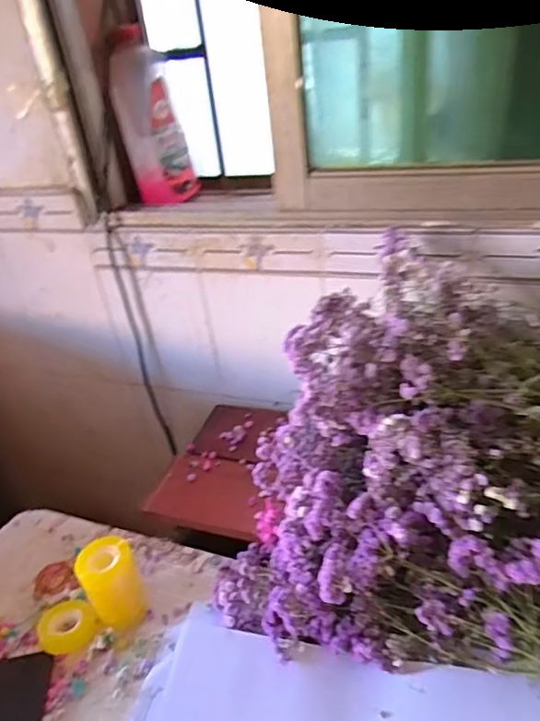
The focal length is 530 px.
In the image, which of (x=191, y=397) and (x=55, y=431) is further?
(x=55, y=431)

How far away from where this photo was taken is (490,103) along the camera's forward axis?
64.5 centimetres

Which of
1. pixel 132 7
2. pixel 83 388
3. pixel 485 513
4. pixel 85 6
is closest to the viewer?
pixel 485 513

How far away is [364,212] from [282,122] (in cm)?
16.2

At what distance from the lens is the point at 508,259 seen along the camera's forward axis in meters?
0.683

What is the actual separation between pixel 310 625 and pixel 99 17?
96.0 cm

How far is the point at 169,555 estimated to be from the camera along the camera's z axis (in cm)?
68.8

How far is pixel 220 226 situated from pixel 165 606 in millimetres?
532

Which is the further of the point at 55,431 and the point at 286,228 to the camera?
the point at 55,431

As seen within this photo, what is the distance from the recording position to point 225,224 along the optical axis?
32.16 inches

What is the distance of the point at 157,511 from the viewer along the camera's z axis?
775mm

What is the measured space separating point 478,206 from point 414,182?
0.088 metres

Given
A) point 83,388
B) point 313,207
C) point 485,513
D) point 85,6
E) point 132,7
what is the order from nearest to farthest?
point 485,513
point 313,207
point 85,6
point 132,7
point 83,388

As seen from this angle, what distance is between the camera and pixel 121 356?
39.18 inches

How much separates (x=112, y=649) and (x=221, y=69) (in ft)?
3.091

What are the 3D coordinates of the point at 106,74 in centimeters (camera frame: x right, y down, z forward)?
(-27.8, -48.6, 90.7)

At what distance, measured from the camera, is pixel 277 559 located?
22.07 inches

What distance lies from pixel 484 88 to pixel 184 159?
21.42 inches

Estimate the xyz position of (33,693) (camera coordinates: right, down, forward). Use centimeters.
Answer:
(-24.5, 34.5, 55.4)

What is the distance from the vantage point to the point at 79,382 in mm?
1291

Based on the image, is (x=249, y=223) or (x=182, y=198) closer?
(x=249, y=223)

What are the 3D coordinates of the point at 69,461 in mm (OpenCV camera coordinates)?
(-522, 263, 1389)

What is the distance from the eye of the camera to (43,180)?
2.863ft
